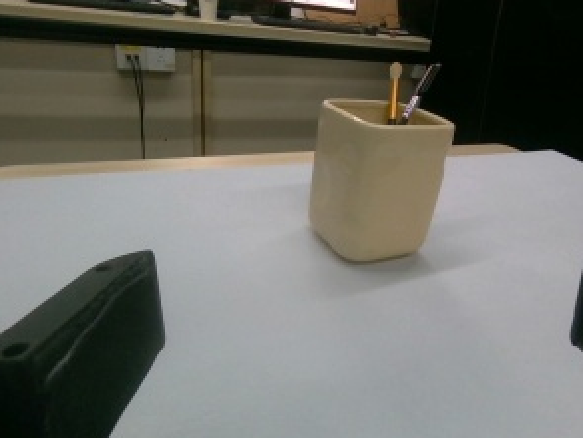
| the cup located at column 379, row 168 grasp width (meters) | 0.10 |
| camera depth of the cup located at column 379, row 168 (meters) | 0.29 |
